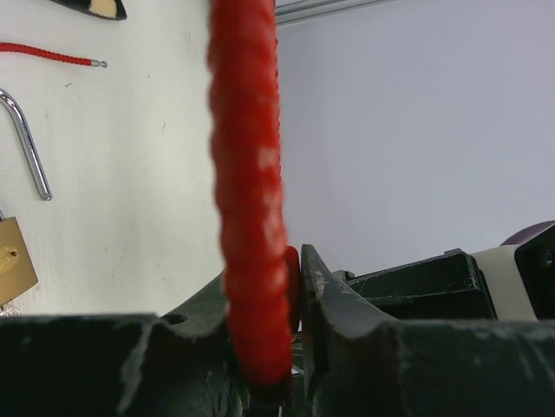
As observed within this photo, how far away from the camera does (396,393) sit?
2.9cm

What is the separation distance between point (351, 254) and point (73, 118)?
612 millimetres

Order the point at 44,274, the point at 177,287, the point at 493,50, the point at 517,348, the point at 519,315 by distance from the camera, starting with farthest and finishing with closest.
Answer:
the point at 493,50, the point at 177,287, the point at 44,274, the point at 519,315, the point at 517,348

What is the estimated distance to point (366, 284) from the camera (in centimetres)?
18.1

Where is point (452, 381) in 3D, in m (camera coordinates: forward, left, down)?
(0.030, -0.015, 0.016)

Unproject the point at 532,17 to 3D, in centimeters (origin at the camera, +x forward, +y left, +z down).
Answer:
(69.2, -51.7, -39.2)

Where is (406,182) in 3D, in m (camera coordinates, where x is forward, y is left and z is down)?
(0.737, -0.270, -0.056)

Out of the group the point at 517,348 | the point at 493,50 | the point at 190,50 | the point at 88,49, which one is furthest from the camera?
the point at 493,50

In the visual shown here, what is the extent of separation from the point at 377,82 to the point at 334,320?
776mm

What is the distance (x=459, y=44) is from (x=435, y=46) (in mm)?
47

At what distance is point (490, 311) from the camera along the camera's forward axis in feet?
0.545

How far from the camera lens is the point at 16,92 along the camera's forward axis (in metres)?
0.225

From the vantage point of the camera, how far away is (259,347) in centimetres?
6.7

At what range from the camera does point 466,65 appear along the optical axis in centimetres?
71.7

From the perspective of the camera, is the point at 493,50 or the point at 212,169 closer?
the point at 212,169

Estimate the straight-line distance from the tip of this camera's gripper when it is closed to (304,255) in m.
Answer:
0.024

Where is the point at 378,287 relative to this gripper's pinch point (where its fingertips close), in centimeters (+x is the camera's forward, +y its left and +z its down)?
(3.0, -5.3, 2.3)

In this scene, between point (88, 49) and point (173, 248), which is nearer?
point (88, 49)

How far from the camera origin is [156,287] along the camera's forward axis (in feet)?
1.163

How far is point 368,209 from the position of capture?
75.3 centimetres

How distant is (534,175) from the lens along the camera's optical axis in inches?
26.89

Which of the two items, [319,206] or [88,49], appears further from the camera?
[319,206]

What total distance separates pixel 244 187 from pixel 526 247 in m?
0.172

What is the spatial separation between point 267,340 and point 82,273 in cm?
25.1

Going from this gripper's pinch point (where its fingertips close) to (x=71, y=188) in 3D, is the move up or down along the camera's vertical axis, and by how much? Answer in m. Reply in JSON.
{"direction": "up", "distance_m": 0.035}

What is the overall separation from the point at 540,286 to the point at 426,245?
59.0 cm

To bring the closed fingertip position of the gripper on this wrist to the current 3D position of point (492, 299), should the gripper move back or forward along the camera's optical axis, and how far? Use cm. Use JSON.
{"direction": "forward", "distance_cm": 2.3}
